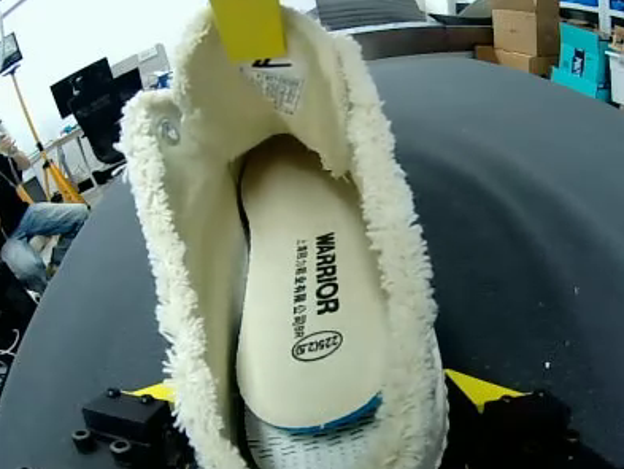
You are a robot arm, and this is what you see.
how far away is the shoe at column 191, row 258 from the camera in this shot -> About 3.6 in.
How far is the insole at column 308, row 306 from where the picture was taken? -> 4.1 in from the camera.
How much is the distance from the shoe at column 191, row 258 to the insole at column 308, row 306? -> Around 1.5 in.
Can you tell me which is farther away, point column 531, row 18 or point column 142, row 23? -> My answer is point column 142, row 23.
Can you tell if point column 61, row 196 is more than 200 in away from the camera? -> no
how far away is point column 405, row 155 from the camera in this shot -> Point column 405, row 155 sits about 9.9 in away.
